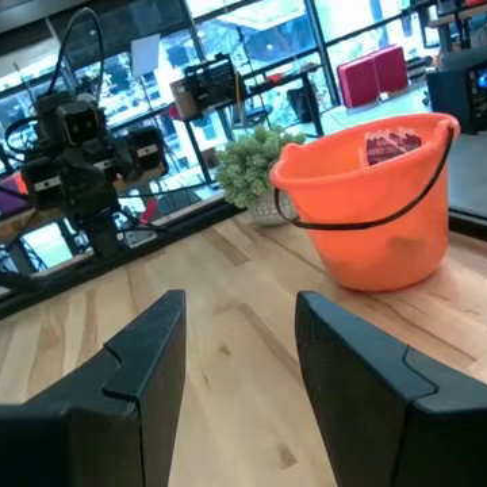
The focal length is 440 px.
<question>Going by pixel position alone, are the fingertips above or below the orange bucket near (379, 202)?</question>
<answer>below</answer>
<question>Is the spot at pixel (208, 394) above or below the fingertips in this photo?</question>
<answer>below</answer>
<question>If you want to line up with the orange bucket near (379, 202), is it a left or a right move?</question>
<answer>right</answer>
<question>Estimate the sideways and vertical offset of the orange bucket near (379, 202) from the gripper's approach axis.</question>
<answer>12.2 centimeters to the right / 3.8 centimeters down</answer>
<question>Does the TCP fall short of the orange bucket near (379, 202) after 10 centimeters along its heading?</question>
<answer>yes</answer>
